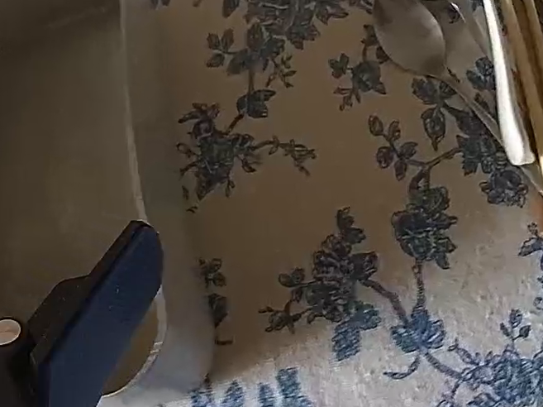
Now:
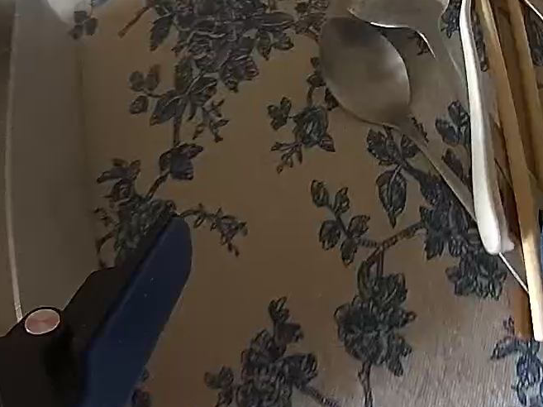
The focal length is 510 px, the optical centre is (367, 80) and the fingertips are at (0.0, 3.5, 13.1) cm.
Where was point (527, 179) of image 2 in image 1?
[542, 117]
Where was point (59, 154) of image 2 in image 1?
[153, 93]
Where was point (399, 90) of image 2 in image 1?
[437, 46]
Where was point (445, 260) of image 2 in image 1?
[479, 176]
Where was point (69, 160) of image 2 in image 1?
[154, 105]
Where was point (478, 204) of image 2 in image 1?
[504, 134]
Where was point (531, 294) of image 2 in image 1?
out of view
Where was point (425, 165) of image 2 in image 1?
[460, 104]
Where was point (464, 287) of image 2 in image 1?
[495, 197]
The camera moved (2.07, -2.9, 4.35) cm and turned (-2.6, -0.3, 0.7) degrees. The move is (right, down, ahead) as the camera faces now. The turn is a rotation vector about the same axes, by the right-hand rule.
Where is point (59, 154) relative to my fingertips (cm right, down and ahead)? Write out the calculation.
Same point in image 1: (153, 93)
Lens distortion: too large to triangulate
Estimated depth: about 15.5 cm
Right of the camera: about -10.9 cm
Down from the camera: about 2.6 cm
From the fingertips = (right, down, depth) - fingertips = (-10.9, 2.6, 15.5) - (0.0, 3.5, 13.1) = (-10.9, -0.9, 2.4) cm
Is that point where the fingertips would close? no
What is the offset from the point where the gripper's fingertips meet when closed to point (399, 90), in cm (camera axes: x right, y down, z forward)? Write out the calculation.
Same point in image 1: (437, 46)
Lens distortion: small
Corrected for the turn = (437, 46) rotated by (2.6, 0.3, -0.7) degrees = (439, 22)
Parallax in y = 22 - 90 = -68 px
Pixels from centre = 22 - 80 = -58 px
Depth = (focal length * move down - pixels from centre * move ahead) / parallax = (510 * (-2.9) - (-58) * 4.35) / (-68) = (-1479 - (-252.3)) / (-68) = -1226.7 / (-68) = 18.0 cm
Right of the camera = (x - centre x) * depth / focal length = (399 - 367) * 18.0 / 510 = 1.1 cm
Down from the camera = (y - centre y) * depth / focal length = (90 - 80) * 18.0 / 510 = 0.4 cm
From the fingertips = (right, down, depth) - fingertips = (1.1, 0.4, 18.0) - (0.0, 3.5, 13.1) = (1.1, -3.1, 4.9) cm
Is that point where the fingertips would close? no
